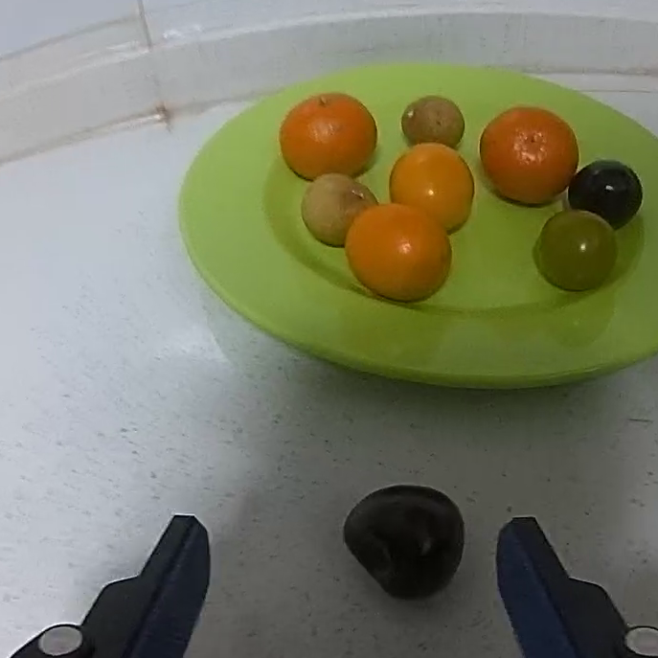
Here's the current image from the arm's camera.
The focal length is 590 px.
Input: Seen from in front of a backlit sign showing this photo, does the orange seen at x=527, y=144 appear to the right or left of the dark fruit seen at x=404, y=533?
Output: right
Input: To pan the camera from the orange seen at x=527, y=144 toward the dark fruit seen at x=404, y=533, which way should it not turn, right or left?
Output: right
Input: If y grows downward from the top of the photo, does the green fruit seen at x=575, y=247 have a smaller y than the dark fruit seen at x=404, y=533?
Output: yes
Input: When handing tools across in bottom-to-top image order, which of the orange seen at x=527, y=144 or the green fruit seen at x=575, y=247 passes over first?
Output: the green fruit
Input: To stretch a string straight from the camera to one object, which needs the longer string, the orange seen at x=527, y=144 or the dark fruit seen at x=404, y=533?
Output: the orange
